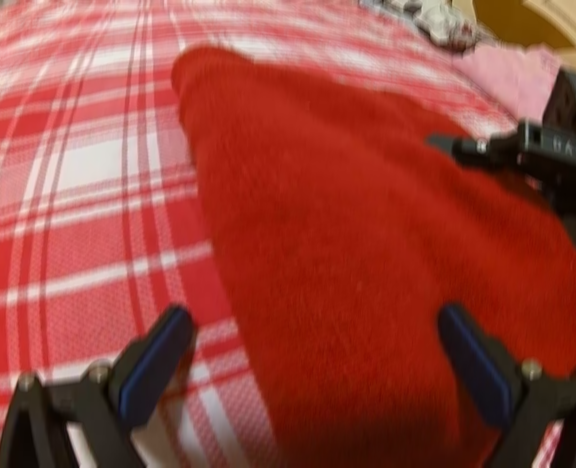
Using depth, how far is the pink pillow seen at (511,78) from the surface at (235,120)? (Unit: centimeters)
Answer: Roughly 70.9 cm
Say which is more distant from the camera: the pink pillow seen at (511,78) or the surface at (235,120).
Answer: The pink pillow seen at (511,78)
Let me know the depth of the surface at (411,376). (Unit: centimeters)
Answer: Roughly 8.4 cm
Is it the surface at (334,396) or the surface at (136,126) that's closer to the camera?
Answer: The surface at (334,396)
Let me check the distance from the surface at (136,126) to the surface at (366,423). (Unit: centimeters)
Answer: Roughly 21.6 cm
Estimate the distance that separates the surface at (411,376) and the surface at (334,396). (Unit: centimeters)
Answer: Roughly 2.6 cm
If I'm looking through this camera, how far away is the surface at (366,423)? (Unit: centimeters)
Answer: Roughly 7.9 cm
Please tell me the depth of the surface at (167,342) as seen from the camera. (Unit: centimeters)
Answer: Roughly 9.3 cm
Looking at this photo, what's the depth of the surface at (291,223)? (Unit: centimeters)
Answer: Roughly 10.5 cm
